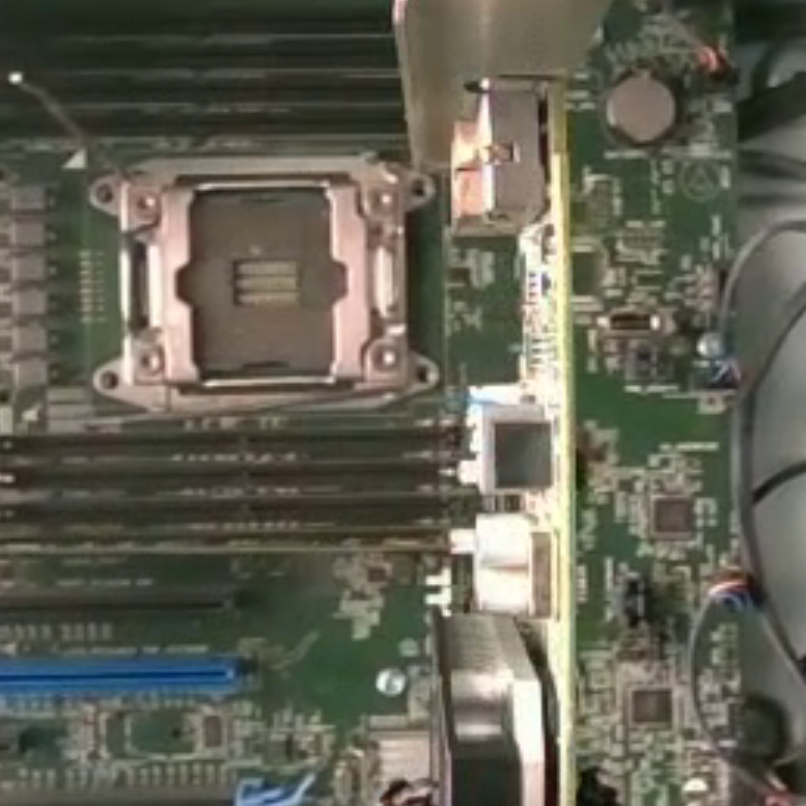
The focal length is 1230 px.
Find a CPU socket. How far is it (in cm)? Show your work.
Location: (259, 266)
Opposite edges: (124, 285), (407, 280)
Apparent size = √((407 - 124)² + (285 - 280)²) = 283 px
True size ≈ 8.4 cm
Distance from the camera = focal length × true size / apparent size = 1230 × 8.4 / 283 = 36.5 cm
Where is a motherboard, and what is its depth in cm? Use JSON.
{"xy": [178, 406], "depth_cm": 36.6}
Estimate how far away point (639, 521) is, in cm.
37.4
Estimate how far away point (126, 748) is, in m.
0.37
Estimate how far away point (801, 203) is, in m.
0.39
